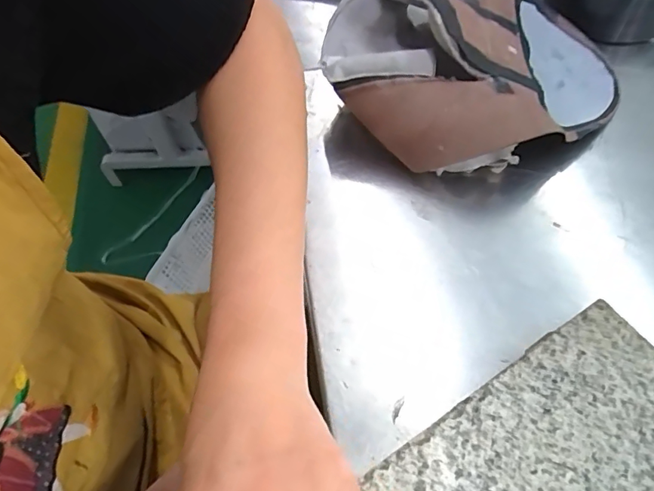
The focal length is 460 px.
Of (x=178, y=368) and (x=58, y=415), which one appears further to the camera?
(x=178, y=368)

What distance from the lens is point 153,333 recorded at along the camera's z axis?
42.3 cm

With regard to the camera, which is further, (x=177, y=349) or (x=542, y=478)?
(x=177, y=349)

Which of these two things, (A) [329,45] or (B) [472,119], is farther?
(A) [329,45]

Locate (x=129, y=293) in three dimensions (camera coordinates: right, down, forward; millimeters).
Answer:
(-190, 47, 451)

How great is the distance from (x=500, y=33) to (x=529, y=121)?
0.348 feet

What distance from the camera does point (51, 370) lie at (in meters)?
0.24

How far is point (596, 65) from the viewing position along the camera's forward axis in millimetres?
397

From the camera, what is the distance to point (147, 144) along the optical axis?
4.143ft

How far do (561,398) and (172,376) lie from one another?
0.32 m

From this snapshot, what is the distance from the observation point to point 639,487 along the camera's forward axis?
213mm

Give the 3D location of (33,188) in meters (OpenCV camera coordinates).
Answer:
(-0.129, -0.025, 0.208)

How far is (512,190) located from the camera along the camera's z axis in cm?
35.3

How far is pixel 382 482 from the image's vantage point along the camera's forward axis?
223 mm

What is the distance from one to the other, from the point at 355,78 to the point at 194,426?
0.820ft

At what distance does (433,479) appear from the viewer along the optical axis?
0.22 meters

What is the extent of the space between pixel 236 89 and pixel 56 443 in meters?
0.21

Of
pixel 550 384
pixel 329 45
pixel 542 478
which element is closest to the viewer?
pixel 542 478

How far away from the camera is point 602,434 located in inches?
8.93

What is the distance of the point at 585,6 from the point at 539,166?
0.633 feet

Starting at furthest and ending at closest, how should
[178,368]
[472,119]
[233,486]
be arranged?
[178,368]
[472,119]
[233,486]

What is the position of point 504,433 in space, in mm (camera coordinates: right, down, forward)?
(92, 97, 231)

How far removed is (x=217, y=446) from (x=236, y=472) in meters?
0.01
